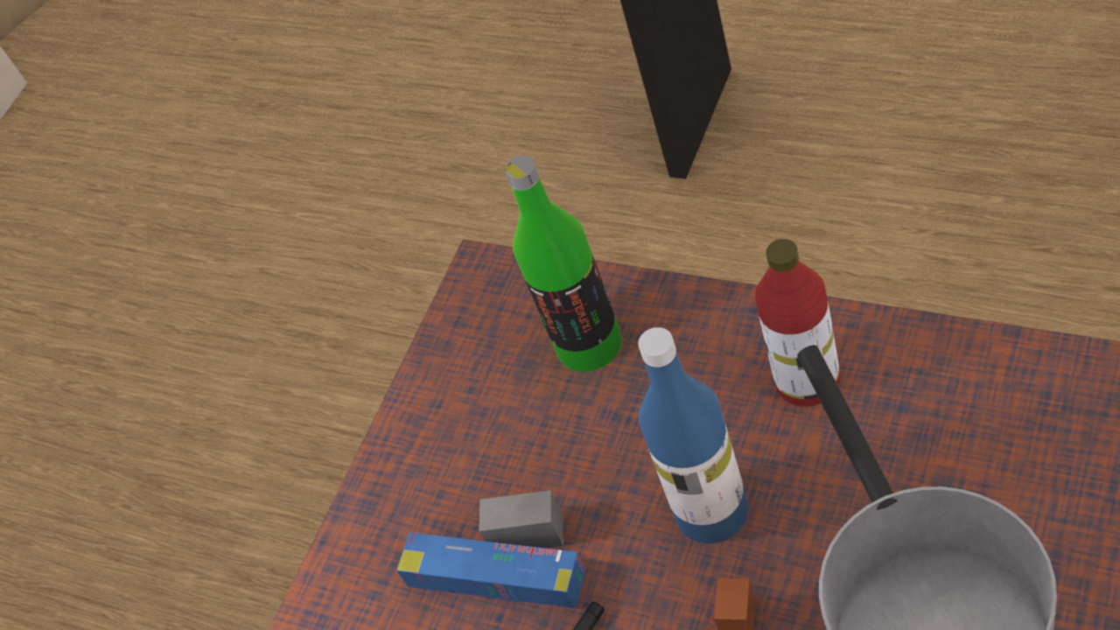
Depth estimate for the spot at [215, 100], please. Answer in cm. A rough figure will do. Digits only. 350
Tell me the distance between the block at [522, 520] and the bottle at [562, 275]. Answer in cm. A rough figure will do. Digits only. 25
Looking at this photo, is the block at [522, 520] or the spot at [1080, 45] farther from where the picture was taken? spot at [1080, 45]
